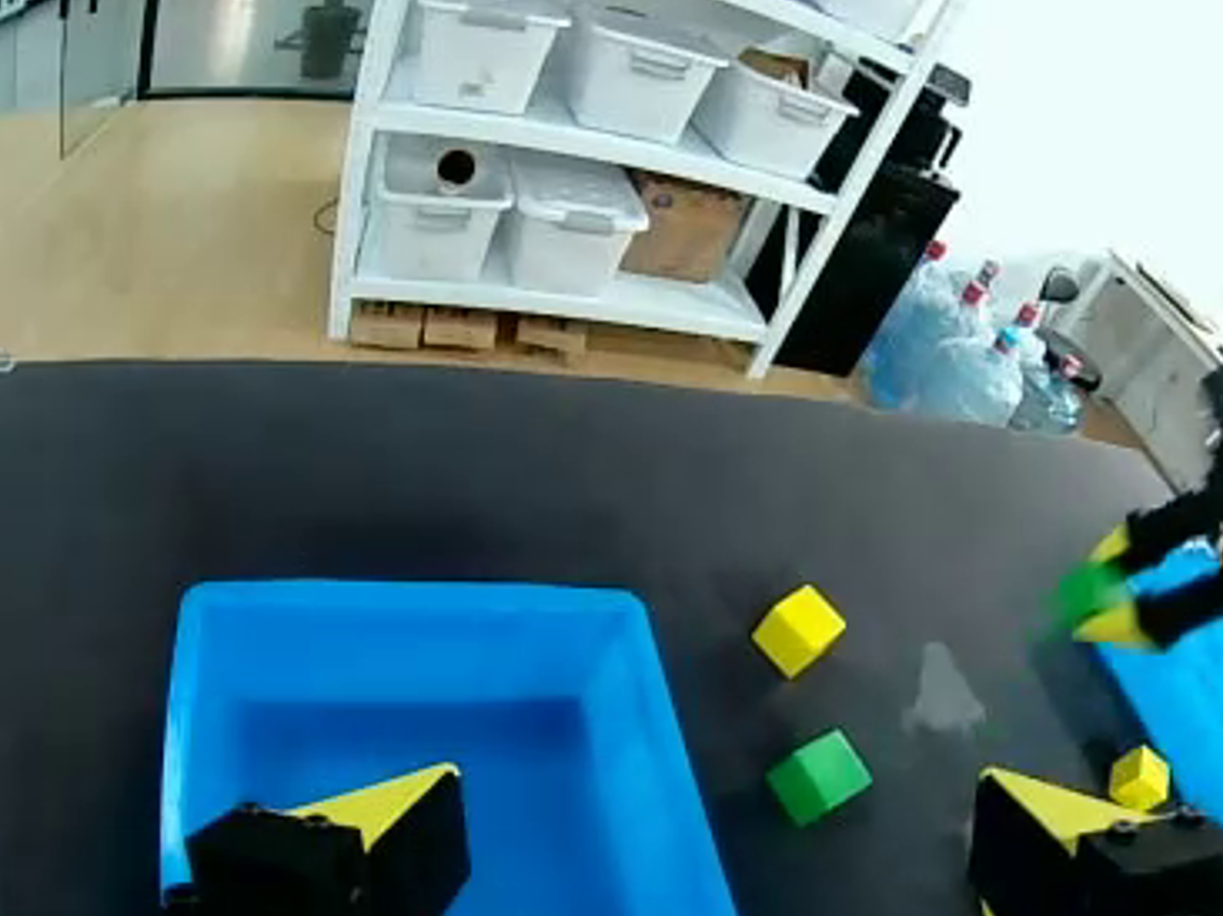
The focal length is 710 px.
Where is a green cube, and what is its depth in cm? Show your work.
Location: (823, 773)
Edge pixels: (783, 801), (853, 754)
Span in the image = sqrt((853 - 783)^2 + (801 - 754)^2) = 84 px
Actual span ≈ 3.8 cm
Distance = focal length * actual span / span in the image = 710 * 3.8 / 84 = 32.1 cm
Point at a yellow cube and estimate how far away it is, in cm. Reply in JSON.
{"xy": [800, 626], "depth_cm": 34.8}
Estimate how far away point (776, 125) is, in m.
1.353
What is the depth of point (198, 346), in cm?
121.5
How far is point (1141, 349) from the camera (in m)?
2.929
